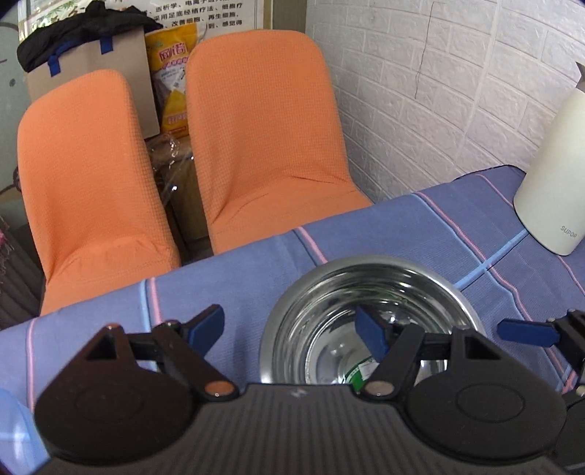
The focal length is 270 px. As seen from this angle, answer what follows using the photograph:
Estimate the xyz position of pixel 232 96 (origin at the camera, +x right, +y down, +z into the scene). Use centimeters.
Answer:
(-14.7, -31.4, 51.2)

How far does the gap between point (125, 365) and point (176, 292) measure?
0.148 metres

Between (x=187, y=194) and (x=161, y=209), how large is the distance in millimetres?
291

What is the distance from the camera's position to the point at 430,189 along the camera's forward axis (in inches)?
12.08

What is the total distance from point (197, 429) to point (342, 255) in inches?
7.79

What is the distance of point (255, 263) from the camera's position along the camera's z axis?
223 mm

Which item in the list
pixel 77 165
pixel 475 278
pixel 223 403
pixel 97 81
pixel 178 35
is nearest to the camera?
pixel 223 403

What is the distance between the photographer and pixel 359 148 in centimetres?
81.5

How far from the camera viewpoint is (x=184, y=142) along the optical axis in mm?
752

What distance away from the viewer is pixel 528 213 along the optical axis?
0.263 m

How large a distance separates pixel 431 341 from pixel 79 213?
2.157ft

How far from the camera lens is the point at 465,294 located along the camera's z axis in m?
0.207

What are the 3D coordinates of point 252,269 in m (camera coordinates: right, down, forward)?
(-0.039, 0.022, 0.219)

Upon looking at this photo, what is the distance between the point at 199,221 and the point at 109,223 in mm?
393

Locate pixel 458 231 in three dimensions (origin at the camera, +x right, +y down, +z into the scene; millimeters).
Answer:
(169, -13, 258)

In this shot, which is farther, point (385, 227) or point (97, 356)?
point (385, 227)

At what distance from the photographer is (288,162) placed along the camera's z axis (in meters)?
0.643

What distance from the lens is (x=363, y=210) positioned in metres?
0.272

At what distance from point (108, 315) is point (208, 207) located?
1.420 feet

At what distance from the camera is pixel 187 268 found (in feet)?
0.714

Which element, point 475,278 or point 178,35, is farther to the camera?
point 178,35

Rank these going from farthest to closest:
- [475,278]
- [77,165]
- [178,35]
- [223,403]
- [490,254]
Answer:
[178,35] → [77,165] → [490,254] → [475,278] → [223,403]
